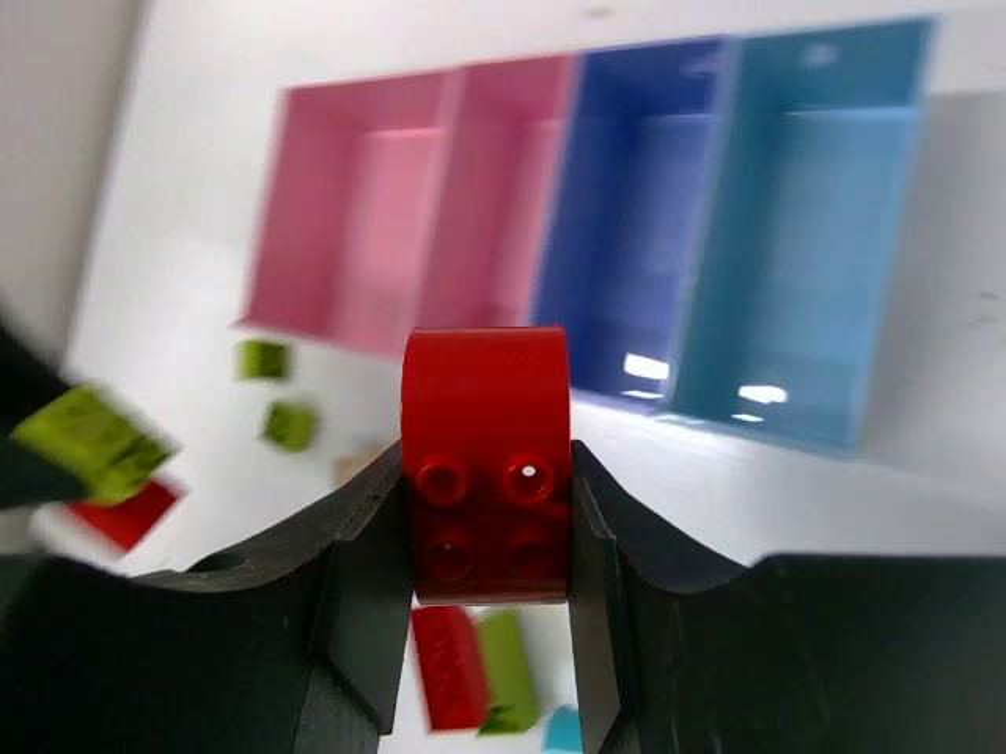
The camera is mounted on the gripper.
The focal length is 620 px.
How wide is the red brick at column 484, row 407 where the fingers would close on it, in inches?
Close to 1.3 in.
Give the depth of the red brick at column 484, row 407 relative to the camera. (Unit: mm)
Around 116 mm.
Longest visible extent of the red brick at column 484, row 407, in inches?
It measures roughly 2.2 in.
